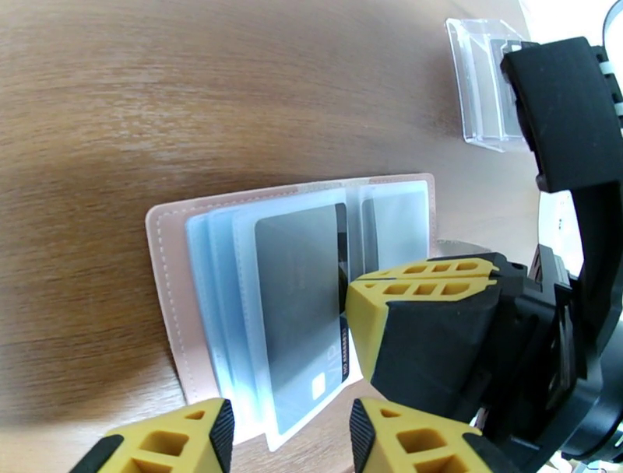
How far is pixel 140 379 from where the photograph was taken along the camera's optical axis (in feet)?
0.327

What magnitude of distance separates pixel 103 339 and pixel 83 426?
3.9cm

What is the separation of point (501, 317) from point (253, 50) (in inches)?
4.94

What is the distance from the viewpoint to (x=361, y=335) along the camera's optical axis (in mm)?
115

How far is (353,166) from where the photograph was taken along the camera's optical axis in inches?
5.68

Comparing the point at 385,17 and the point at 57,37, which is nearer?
the point at 57,37

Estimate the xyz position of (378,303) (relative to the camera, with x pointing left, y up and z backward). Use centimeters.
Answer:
(-2.8, -1.9, -10.6)

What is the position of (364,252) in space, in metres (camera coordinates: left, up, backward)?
(-0.029, -0.003, -0.138)

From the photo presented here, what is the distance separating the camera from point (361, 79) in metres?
0.141

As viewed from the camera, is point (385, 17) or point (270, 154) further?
point (385, 17)

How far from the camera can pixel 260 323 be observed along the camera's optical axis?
0.111 metres

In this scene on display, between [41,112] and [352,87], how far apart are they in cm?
12.9

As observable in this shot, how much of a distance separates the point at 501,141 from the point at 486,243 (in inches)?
3.52

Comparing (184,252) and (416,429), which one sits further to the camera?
(184,252)

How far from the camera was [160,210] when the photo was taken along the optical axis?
0.096 meters

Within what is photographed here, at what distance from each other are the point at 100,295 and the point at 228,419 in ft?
0.181

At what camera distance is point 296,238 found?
4.52 inches

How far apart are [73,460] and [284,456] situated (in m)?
0.106

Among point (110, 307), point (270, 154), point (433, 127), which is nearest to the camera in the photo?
point (110, 307)

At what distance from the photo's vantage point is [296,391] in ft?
0.412

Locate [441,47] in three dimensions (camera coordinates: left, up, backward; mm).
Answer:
(-105, 141, -183)

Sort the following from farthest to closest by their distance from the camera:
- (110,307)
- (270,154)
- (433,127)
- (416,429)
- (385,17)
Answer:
(433,127)
(385,17)
(270,154)
(110,307)
(416,429)

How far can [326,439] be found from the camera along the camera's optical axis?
160 mm
